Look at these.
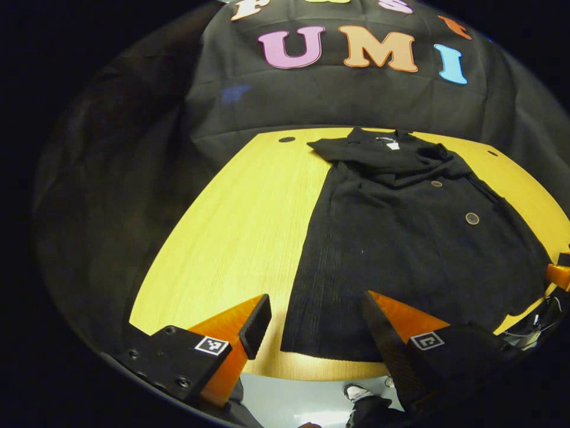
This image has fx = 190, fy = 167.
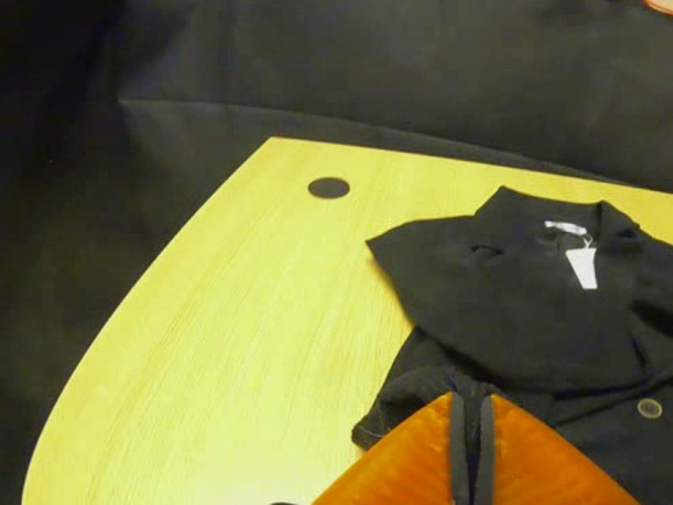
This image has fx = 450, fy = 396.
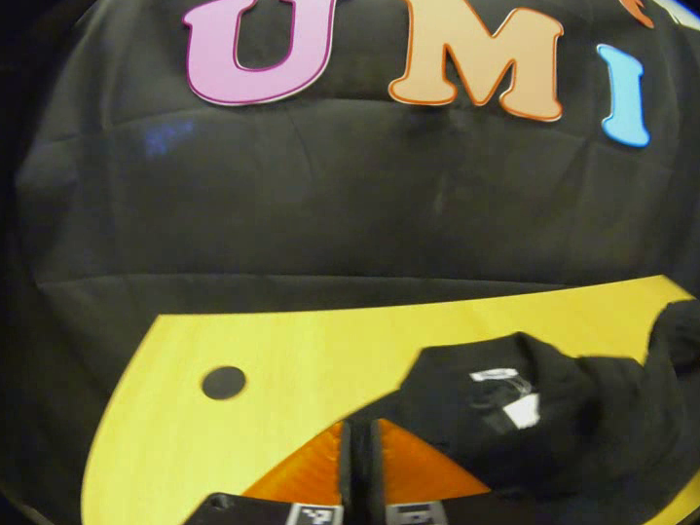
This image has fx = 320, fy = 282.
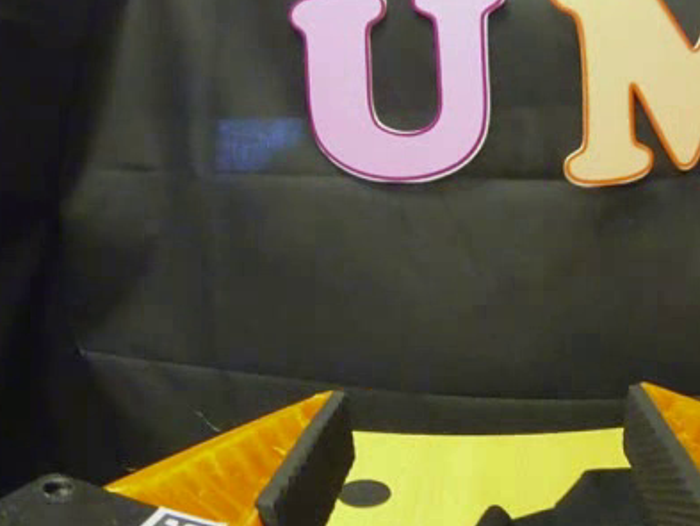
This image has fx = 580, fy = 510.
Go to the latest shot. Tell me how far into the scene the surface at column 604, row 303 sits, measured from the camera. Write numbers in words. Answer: sixty-five centimetres
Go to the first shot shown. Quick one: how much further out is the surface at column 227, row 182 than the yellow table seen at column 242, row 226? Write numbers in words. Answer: eleven centimetres
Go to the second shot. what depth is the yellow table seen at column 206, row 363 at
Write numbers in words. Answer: thirty-three centimetres
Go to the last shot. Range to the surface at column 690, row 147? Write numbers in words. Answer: fifty-five centimetres
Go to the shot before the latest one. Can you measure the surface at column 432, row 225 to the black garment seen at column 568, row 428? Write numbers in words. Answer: forty centimetres
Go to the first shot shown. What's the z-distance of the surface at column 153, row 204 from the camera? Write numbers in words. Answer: fifty-seven centimetres
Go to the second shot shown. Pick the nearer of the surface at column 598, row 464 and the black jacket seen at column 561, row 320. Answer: the surface at column 598, row 464
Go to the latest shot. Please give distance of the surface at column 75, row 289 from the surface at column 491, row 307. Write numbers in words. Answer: sixty-three centimetres
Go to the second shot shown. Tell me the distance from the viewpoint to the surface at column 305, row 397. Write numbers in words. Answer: thirty centimetres
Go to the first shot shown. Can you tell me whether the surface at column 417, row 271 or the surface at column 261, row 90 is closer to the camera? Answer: the surface at column 417, row 271
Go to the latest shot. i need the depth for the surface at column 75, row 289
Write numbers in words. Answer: eighty-three centimetres
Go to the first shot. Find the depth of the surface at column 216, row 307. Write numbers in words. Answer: seventeen centimetres
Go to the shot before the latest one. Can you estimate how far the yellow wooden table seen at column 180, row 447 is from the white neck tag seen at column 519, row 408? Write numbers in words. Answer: thirty-one centimetres
